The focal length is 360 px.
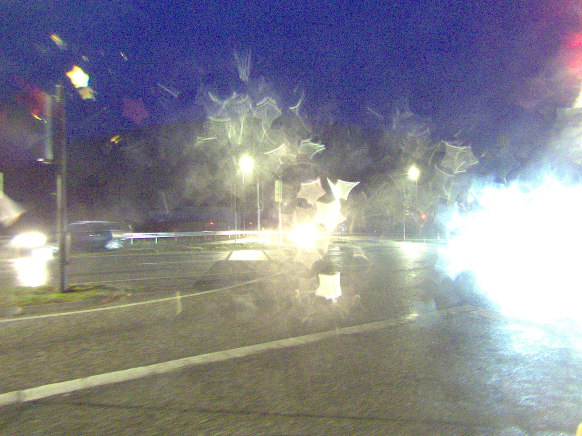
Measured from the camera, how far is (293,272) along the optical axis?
9321 millimetres

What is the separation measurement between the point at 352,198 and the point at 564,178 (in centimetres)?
1187

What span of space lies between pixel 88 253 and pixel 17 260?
238cm

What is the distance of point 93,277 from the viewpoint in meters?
8.06

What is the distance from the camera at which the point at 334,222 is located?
25.8 meters

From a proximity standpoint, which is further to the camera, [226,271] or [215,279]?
[226,271]

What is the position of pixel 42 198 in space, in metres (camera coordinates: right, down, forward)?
(-15.48, -1.18, 21.97)

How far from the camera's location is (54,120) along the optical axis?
634 centimetres

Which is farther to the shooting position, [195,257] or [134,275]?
[195,257]

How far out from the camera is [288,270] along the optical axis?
969 cm

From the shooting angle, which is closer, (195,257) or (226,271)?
(226,271)

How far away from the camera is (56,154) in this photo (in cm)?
637

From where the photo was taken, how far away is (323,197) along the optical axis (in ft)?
84.7

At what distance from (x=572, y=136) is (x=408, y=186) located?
58.1 feet

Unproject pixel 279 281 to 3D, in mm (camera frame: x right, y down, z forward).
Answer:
(-278, 1421, 8350)

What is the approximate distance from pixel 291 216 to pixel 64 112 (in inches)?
2258

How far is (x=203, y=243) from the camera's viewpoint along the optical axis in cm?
1695

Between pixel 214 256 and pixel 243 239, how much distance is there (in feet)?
23.2

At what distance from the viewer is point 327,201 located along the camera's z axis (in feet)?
84.7

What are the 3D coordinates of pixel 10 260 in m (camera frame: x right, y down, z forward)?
(-8.88, 1.30, 11.13)

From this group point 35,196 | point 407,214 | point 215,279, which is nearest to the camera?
point 215,279

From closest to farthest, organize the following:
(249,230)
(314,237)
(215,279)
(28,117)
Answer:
(28,117)
(215,279)
(314,237)
(249,230)

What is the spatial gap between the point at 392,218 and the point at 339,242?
39.3ft
